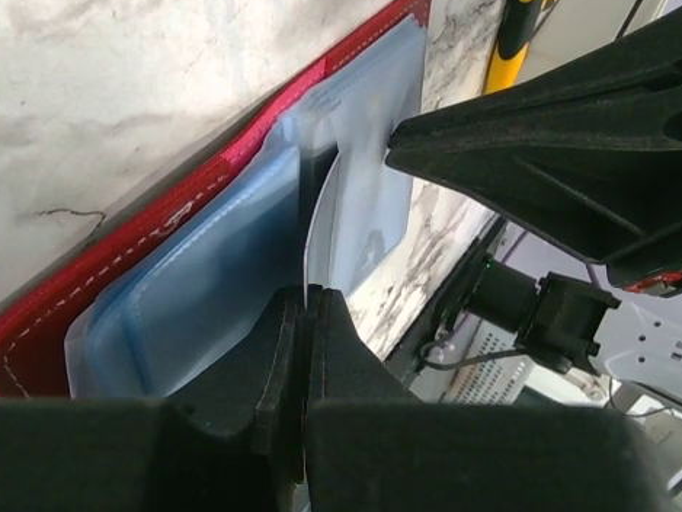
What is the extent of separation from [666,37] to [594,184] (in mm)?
44

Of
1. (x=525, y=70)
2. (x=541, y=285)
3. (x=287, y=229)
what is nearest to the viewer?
(x=287, y=229)

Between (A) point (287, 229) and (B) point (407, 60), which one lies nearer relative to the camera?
(A) point (287, 229)

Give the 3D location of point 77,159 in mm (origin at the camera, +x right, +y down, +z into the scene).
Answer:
(-42, -16, 90)

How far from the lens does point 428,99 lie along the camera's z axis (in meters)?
0.233

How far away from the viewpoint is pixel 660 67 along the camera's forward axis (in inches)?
5.54

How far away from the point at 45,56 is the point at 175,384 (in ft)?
0.253

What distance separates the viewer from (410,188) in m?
0.221

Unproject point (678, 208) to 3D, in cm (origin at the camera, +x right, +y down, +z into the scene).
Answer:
(9.5, -1.3, 15.9)

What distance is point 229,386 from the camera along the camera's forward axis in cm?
8.4

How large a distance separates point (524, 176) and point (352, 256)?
0.207ft

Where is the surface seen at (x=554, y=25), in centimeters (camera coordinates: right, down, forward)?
(13.7, -14.8, 35.7)

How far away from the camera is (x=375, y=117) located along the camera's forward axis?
6.56 inches

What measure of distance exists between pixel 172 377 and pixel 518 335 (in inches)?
19.17

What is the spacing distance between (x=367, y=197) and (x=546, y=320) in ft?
1.349

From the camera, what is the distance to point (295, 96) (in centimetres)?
13.7

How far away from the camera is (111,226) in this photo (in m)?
0.105

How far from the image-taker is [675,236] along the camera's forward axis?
16.5 cm

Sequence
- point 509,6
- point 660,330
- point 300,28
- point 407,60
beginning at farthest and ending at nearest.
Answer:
point 660,330, point 509,6, point 407,60, point 300,28

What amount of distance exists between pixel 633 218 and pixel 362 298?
142mm

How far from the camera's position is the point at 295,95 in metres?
0.137

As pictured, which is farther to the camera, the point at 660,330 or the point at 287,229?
the point at 660,330

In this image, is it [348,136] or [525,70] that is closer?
[348,136]
